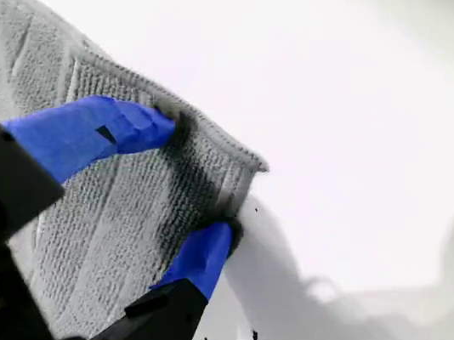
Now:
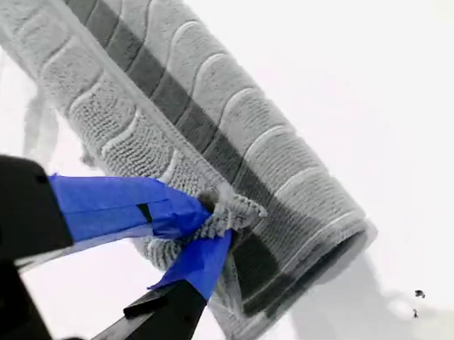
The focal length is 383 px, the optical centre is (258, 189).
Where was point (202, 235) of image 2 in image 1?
moved
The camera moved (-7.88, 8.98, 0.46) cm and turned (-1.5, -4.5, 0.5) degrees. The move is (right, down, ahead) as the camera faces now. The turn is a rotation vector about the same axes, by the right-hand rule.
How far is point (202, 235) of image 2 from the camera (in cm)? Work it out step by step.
Match in image 1: it moved, so can't triangulate
Depth ≈ 13.5 cm
